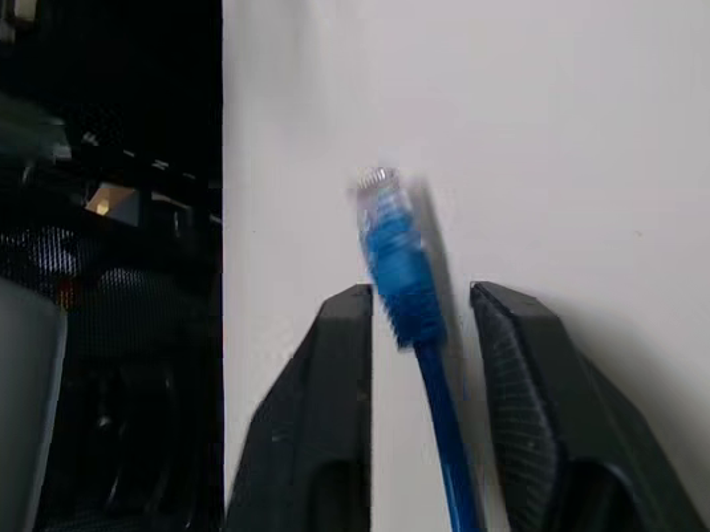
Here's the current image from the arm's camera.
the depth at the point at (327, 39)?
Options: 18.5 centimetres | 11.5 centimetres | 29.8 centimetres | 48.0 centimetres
18.5 centimetres

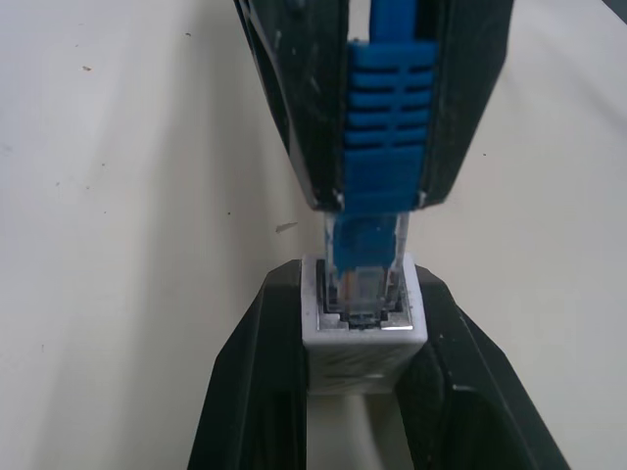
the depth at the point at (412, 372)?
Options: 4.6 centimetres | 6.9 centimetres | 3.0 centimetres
6.9 centimetres

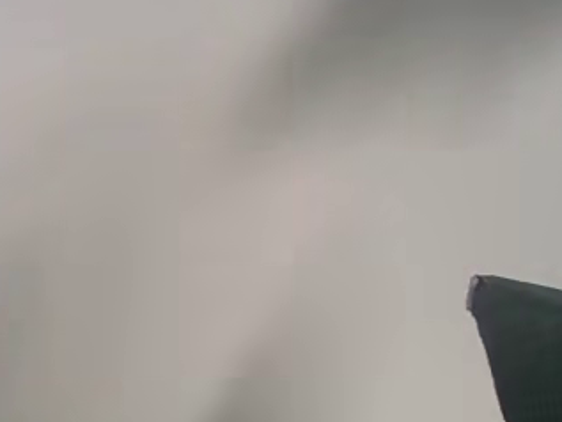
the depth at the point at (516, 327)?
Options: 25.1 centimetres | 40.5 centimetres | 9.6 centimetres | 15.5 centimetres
9.6 centimetres

